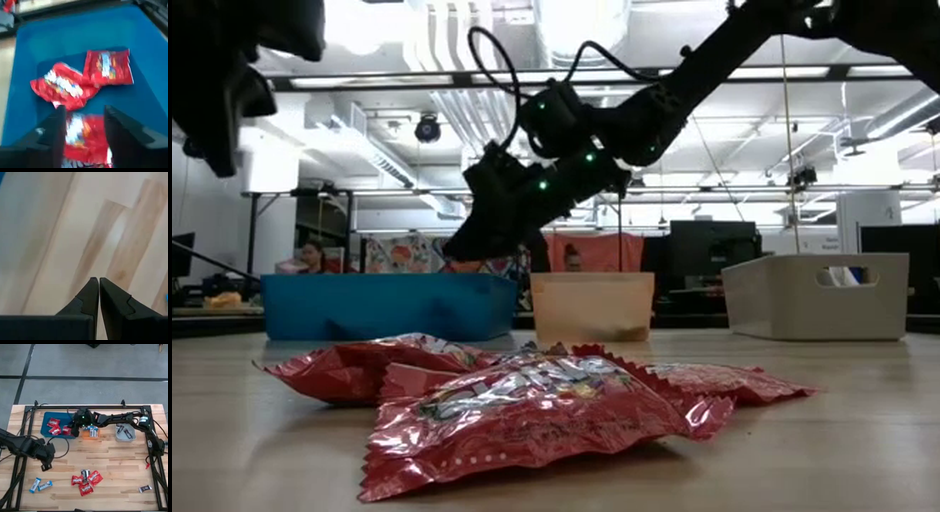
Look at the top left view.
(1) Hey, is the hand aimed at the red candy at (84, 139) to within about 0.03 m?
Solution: no
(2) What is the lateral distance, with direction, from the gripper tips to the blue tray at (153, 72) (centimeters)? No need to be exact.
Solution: 10 cm right
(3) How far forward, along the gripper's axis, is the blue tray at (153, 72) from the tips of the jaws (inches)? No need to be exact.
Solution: about 5 in
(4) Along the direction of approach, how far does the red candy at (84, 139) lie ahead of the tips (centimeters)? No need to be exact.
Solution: about 5 cm
